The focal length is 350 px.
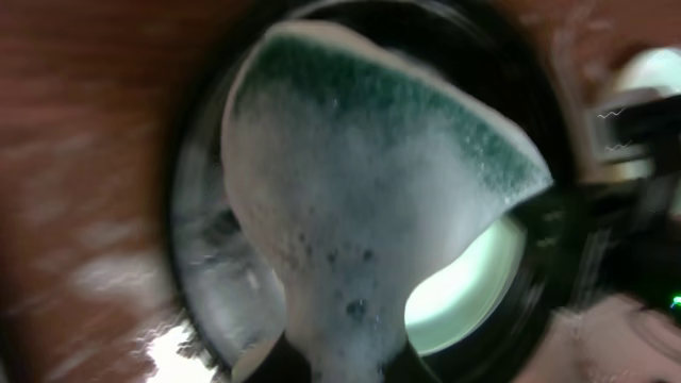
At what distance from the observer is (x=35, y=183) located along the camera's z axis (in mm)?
185

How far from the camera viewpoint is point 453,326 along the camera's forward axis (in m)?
0.300

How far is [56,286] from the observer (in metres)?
0.190

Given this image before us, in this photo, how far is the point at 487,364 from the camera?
314 millimetres

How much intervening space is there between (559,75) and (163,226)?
38.0 cm

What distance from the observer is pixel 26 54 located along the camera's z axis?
0.182 meters

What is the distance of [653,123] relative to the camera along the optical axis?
183 mm

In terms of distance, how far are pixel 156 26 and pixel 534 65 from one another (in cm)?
31.6

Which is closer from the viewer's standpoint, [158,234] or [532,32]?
[158,234]

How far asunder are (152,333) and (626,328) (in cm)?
48.9

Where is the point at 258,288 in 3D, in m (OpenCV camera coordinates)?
(-0.056, 0.064, 0.229)

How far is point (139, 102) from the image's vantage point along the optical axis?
0.203 meters

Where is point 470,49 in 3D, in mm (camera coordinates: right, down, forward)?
(110, -124, 296)

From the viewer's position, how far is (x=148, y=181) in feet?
0.675

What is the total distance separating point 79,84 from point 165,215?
8.6 cm

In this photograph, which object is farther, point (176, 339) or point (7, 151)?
point (176, 339)

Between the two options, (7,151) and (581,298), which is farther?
(581,298)

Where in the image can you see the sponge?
(351, 192)
